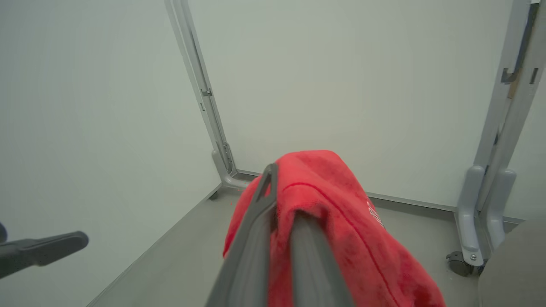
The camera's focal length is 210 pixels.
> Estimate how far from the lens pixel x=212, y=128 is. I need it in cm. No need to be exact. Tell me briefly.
About 95 cm.
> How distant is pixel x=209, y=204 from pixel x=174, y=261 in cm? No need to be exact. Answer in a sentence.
That's roughly 31 cm.
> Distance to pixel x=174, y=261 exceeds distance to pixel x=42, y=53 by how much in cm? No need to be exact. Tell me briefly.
33 cm.
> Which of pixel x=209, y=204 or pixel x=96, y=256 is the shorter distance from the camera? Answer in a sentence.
It's pixel x=96, y=256.
